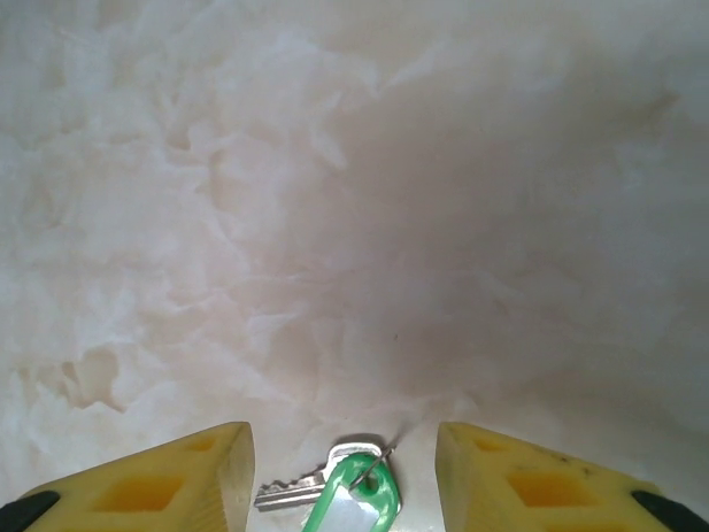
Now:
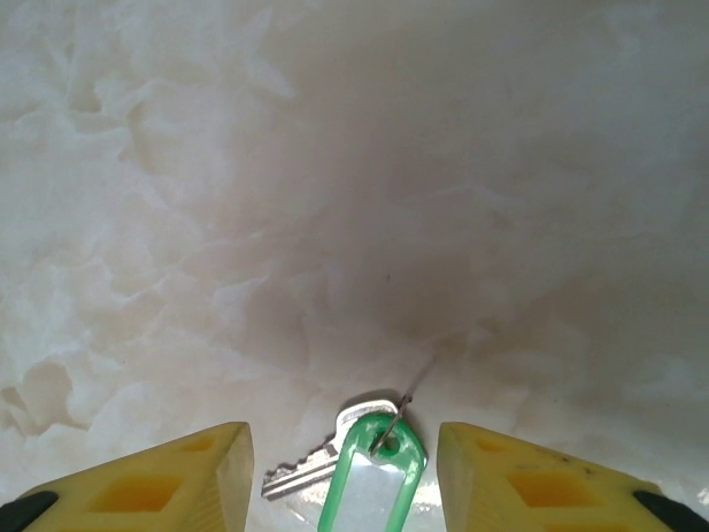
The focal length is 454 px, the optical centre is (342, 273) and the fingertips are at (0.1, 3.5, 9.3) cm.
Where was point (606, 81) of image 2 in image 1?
[609, 205]
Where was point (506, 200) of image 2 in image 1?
[508, 291]
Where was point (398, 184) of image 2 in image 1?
[418, 259]
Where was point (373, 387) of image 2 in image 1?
[365, 430]
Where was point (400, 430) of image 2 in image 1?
[381, 473]
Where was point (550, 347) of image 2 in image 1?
[526, 429]
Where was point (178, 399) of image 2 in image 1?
[202, 403]
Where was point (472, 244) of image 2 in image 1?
[473, 323]
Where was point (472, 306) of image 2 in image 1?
[463, 377]
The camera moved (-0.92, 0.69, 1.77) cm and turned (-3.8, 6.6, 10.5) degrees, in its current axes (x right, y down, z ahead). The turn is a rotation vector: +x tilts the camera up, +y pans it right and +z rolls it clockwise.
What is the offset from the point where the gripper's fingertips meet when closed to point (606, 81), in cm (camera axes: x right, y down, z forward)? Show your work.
Same point in image 1: (609, 205)
Lens distortion: small
Without the rotation = (609, 205) rotated by (3.8, -6.6, -10.5) degrees = (528, 138)
Disparity in x = 528 − 606 = -78 px
Pixels from centre = 528 − 342 = 186 px
Depth = (focal length × move right − pixels from centre × move ahead) ÷ disparity = (454 × (-0.92) − 186 × 1.77) ÷ (-78) = (-417.68 − 329.22) ÷ (-78) = -746.9 ÷ (-78) = 9.6 cm
Right of the camera = (x − centre x) × depth ÷ focal length = (606 − 342) × 9.6 ÷ 454 = 5.6 cm
Down from the camera = (y − centre y) × depth ÷ focal length = (81 − 273) × 9.6 ÷ 454 = -4.1 cm
Offset = (right, down, depth) − fingertips = (5.6, -4.1, 9.6) − (0.1, 3.5, 9.3) = (5.5, -7.6, 0.3) cm
Between the fingers? no
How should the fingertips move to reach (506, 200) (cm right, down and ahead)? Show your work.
Same point in image 1: (508, 291)
Lens distortion: small
Without the rotation = (508, 291) rotated by (3.8, -6.6, -10.5) degrees = (449, 236)
Disparity in x = 449 − 506 = -57 px
Pixels from centre = 449 − 342 = 107 px
Depth = (focal length × move right − pixels from centre × move ahead) ÷ disparity = (454 × (-0.92) − 107 × 1.77) ÷ (-57) = (-417.68 − 189.39) ÷ (-57) = -607.07 ÷ (-57) = 10.7 cm
Right of the camera = (x − centre x) × depth ÷ focal length = (506 − 342) × 10.7 ÷ 454 = 3.9 cm
Down from the camera = (y − centre y) × depth ÷ focal length = (200 − 273) × 10.7 ÷ 454 = -1.7 cm
Offset = (right, down, depth) − fingertips = (3.9, -1.7, 10.7) − (0.1, 3.5, 9.3) = (3.8, -5.2, 1.4) cm
Between the fingers? no
